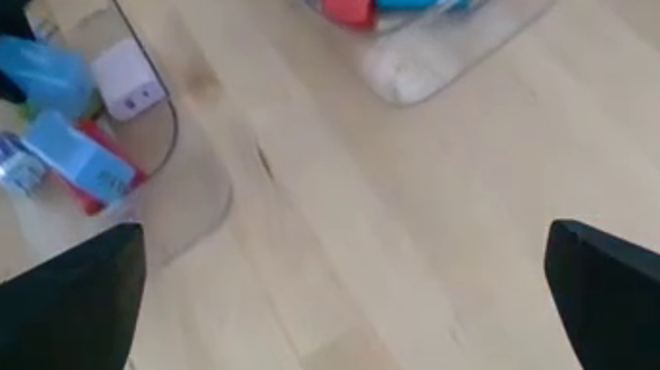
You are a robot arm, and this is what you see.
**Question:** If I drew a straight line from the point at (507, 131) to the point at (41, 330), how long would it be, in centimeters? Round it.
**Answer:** 35 cm

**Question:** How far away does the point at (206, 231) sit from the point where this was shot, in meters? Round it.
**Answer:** 0.41 m

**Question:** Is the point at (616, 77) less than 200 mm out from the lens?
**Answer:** No

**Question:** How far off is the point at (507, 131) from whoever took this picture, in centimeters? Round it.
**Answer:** 39 cm

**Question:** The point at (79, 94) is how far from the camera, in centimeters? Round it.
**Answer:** 41 cm

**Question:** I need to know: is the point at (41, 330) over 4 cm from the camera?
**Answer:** Yes

